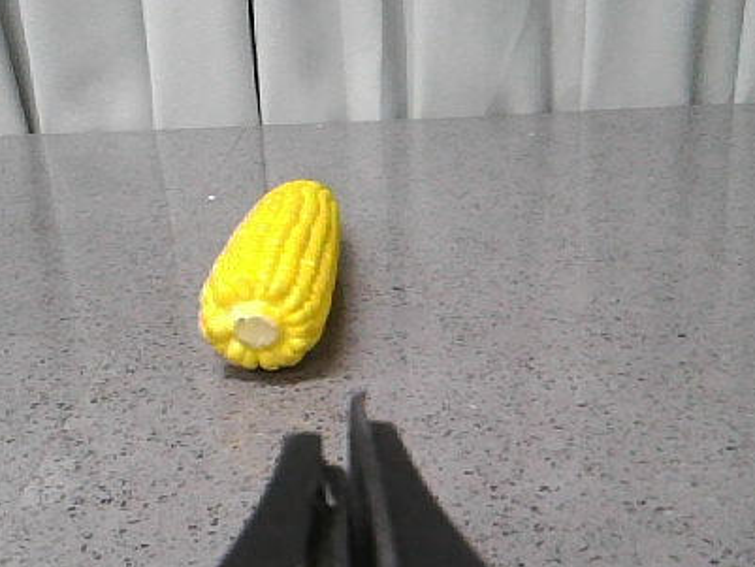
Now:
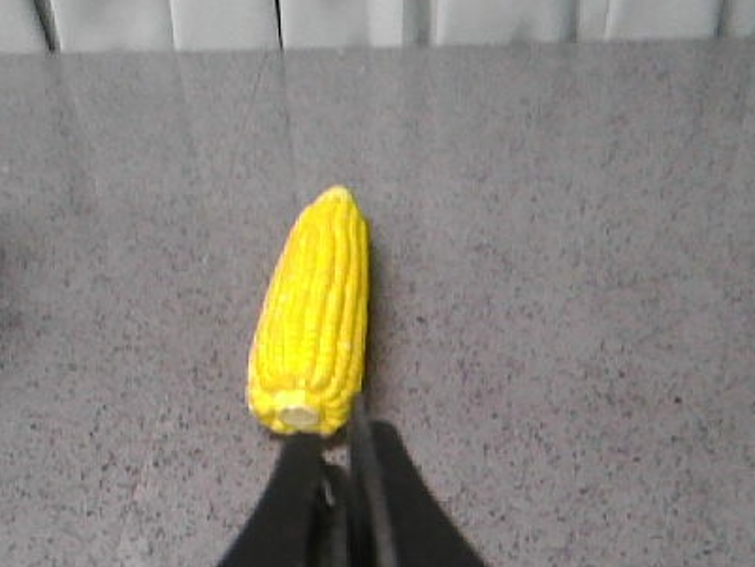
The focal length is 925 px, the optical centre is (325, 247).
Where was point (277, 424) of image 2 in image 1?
[234, 347]
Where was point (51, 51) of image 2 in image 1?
[31, 133]
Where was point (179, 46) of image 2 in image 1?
[159, 124]
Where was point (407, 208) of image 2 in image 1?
[384, 217]
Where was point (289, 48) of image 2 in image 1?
[268, 123]
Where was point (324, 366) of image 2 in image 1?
[285, 273]
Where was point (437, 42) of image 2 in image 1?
[415, 116]
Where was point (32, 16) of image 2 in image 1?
[14, 97]
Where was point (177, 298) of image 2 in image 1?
[135, 283]
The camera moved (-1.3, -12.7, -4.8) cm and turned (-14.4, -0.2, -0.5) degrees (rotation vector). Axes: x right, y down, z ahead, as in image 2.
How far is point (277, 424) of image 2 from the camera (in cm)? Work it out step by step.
In image 1: (234, 347)
Lens distortion: small
With the camera's turn undone = (234, 347) rotated by (14.4, 0.2, 0.5) degrees = (237, 112)
Disparity in y = 112 − 424 = -312 px
Pixels from centre = 112 − 247 = -135 px
Depth = (focal length × move down − pixels from centre × move ahead) ÷ disparity = (925 × (-12.7) − (-135) × (-4.8)) ÷ (-312) = (-11747.5 − 648) ÷ (-312) = -12395.5 ÷ (-312) = 39.7 cm
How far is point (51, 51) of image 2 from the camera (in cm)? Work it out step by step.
In image 1: (31, 133)
Lens distortion: small
With the camera's turn undone = (31, 133) rotated by (14.4, 0.2, 0.5) degrees = (17, -119)
Disparity in y = -119 − 51 = -170 px
Pixels from centre = -119 − 247 = -366 px
Depth = (focal length × move down − pixels from centre × move ahead) ÷ disparity = (925 × (-12.7) − (-366) × (-4.8)) ÷ (-170) = (-11747.5 − 1756.8) ÷ (-170) = -13504.3 ÷ (-170) = 79.4 cm
